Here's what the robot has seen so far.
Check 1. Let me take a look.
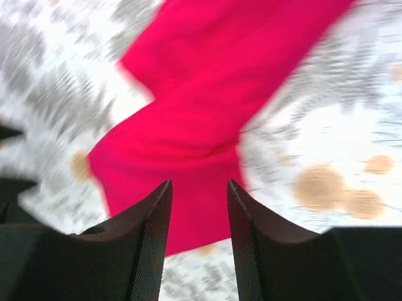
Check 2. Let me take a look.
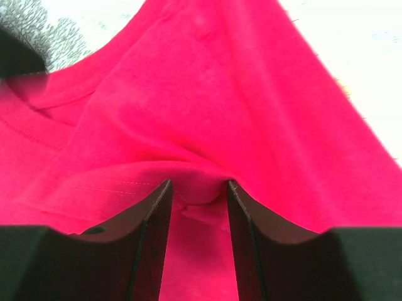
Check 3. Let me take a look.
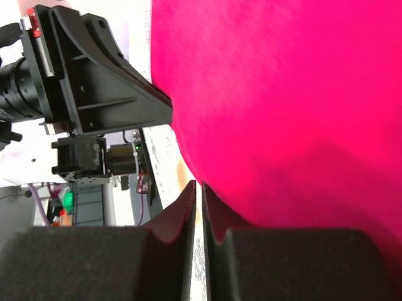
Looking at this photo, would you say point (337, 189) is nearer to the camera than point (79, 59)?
yes
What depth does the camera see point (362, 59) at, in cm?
From the lens, point (362, 59) is about 7.1 cm away.
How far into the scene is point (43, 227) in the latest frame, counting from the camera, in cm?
Looking through the camera, point (43, 227) in the latest frame is about 3.4 cm away.
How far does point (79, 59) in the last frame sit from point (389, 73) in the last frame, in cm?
From point (389, 73) in the last frame to point (79, 59) in the last frame it is 20.4 cm.
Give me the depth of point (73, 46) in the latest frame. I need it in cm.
Seen from the camera, point (73, 46) in the latest frame lies at a depth of 19.6 cm.
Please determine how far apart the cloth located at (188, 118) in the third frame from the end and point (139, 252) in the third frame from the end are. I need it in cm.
distance from the cloth located at (188, 118) in the third frame from the end to point (139, 252) in the third frame from the end is roughly 18.3 cm
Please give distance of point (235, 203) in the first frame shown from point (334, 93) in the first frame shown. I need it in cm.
A straight line from point (235, 203) in the first frame shown to point (334, 93) in the first frame shown would be 17.7 cm long.
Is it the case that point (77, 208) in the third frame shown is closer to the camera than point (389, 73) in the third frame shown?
no
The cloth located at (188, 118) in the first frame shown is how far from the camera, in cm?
The camera sees the cloth located at (188, 118) in the first frame shown at a depth of 24.3 cm.
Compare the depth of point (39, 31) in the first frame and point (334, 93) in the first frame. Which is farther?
From the camera's viewpoint, the farther of point (39, 31) in the first frame and point (334, 93) in the first frame is point (39, 31) in the first frame.
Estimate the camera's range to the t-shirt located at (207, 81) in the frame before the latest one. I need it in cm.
Relative to the camera, the t-shirt located at (207, 81) in the frame before the latest one sits at a depth of 17.5 cm.
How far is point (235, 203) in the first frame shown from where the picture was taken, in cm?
Point (235, 203) in the first frame shown is at a depth of 10.8 cm.
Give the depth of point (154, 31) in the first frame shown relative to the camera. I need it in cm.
From where the picture was taken, point (154, 31) in the first frame shown is about 23.1 cm away.
